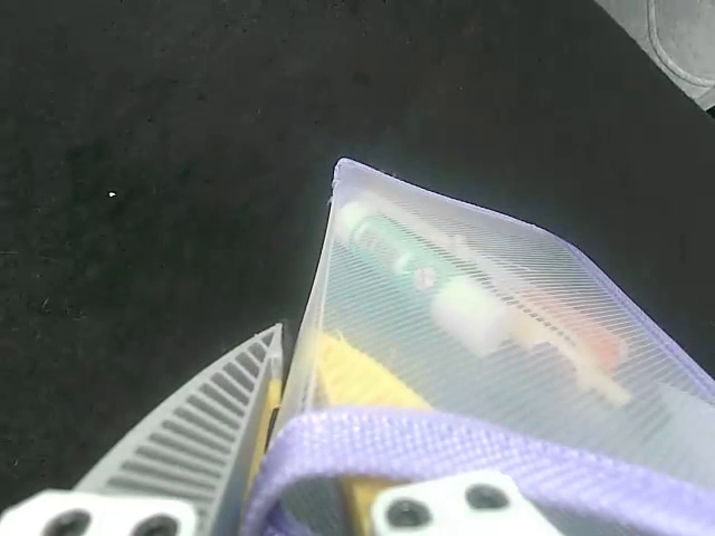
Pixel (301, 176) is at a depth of 27.8cm.
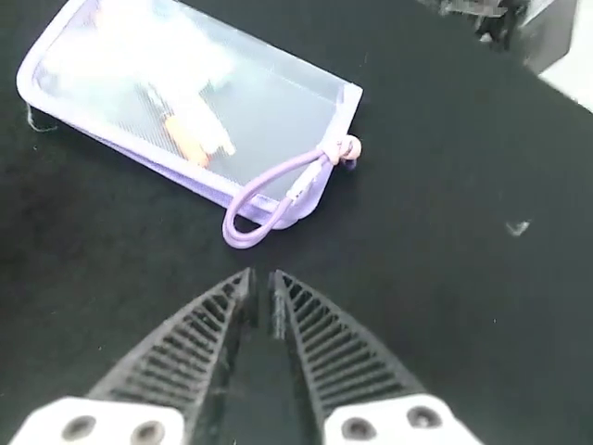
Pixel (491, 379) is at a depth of 30.8cm.
